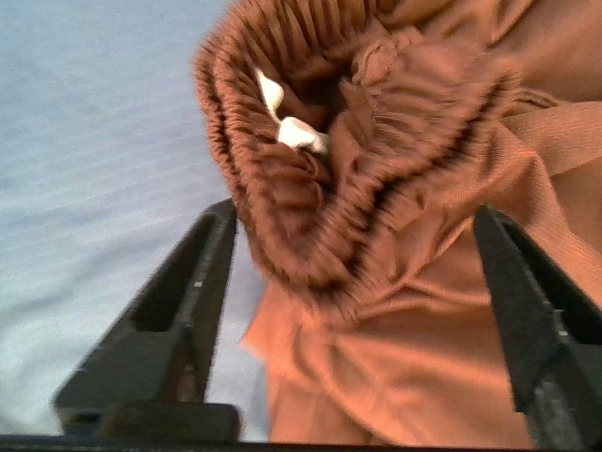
Report the depth value at the point at [47, 79].
It's 7.5 in away.
Camera-to-point at [31, 117] range?
Somewhere near 7.7 in.
Check: the point at [116, 58] nearer than 11 in to camera? (yes/no)
yes
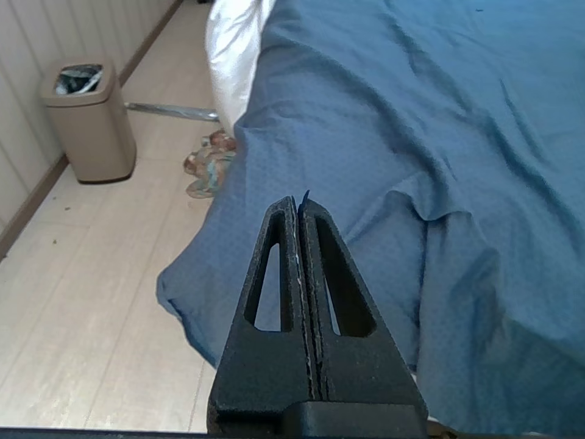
Report the depth value at the point at [463, 224].
It's 12.2 in away.
Camera-to-point at [462, 52] range?
Somewhere near 18.9 in.
Check: the small cloth near [208, 164] nearer than 20 in to camera? (yes/no)
no
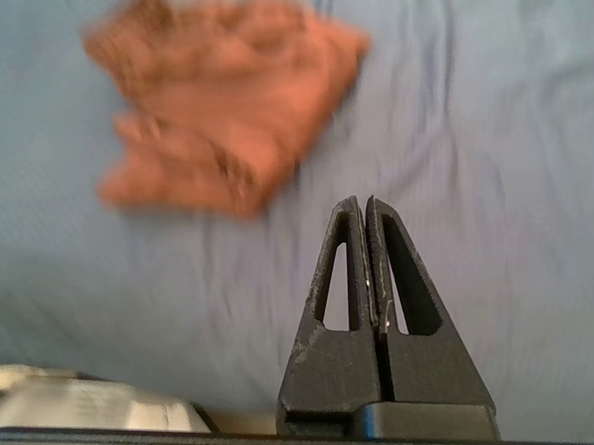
Report the depth value at the point at [276, 54].
It's 15.4 in away.
Camera-to-shorts near [221, 105] range?
Somewhere near 14.5 in.
Check: the point at [130, 190] nearer than 6 in to camera? (yes/no)
no
